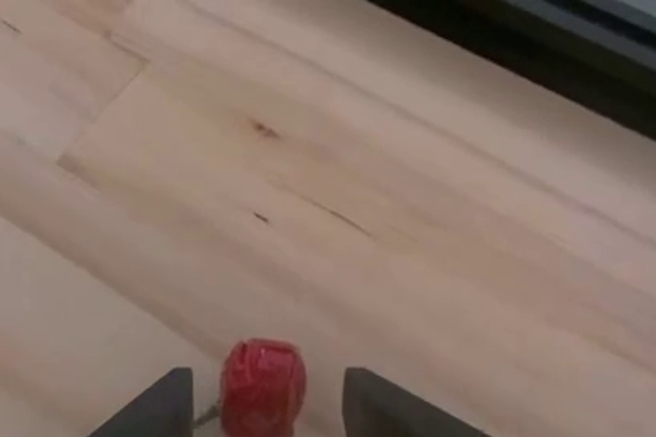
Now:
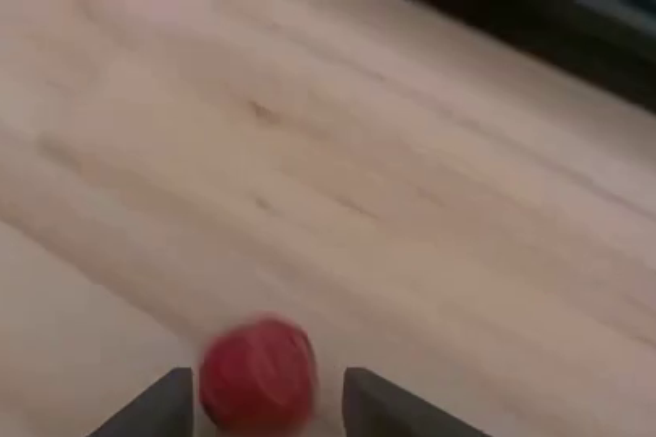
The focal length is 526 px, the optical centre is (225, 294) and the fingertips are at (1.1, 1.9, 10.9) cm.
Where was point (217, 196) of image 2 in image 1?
[221, 211]
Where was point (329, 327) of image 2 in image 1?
[323, 337]
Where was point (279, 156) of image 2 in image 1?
[280, 174]
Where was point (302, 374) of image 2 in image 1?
[297, 383]
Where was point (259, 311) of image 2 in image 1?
[258, 320]
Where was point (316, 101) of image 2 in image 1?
[316, 120]
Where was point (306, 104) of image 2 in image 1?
[308, 123]
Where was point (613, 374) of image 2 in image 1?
[588, 387]
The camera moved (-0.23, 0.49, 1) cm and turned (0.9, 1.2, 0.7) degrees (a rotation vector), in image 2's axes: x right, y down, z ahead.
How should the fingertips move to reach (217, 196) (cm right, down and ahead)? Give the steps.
In image 1: (221, 211)
Lens distortion: small
Without the rotation = (221, 211) rotated by (-0.9, -1.2, -0.7) degrees = (209, 220)
Shift in y = 220 − 196 = 24 px
Pixels from centre = 220 − 294 = -74 px
Depth = (focal length × move down − pixels from centre × move ahead) ÷ shift = (526 × 0.49 − (-74) × 1) ÷ 24 = (257.74 − (-74)) ÷ 24 = 331.74 ÷ 24 = 13.8 cm
Right of the camera = (x − centre x) × depth ÷ focal length = (217 − 225) × 13.8 ÷ 526 = -0.2 cm
Down from the camera = (y − centre y) × depth ÷ focal length = (196 − 294) × 13.8 ÷ 526 = -2.6 cm
From the fingertips = (right, down, depth) − fingertips = (-0.2, -2.6, 13.8) − (1.1, 1.9, 10.9) = (-1.3, -4.5, 2.9) cm
Between the fingers? no
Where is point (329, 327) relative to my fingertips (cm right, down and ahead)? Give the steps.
In image 1: (323, 337)
Lens distortion: small
Without the rotation = (323, 337) rotated by (-0.9, -1.2, -0.7) degrees = (312, 344)
Shift in x = 312 − 329 = -17 px
Pixels from centre = 312 − 225 = 87 px
Depth = (focal length × move right − pixels from centre × move ahead) ÷ shift = (526 × (-0.23) − 87 × 1) ÷ (-17) = (-120.98 − 87) ÷ (-17) = -207.98 ÷ (-17) = 12.2 cm
Right of the camera = (x − centre x) × depth ÷ focal length = (329 − 225) × 12.2 ÷ 526 = 2.4 cm
Down from the camera = (y − centre y) × depth ÷ focal length = (327 − 294) × 12.2 ÷ 526 = 0.8 cm
From the fingertips = (right, down, depth) − fingertips = (2.4, 0.8, 12.2) − (1.1, 1.9, 10.9) = (1.3, -1.1, 1.3) cm
Between the fingers? no
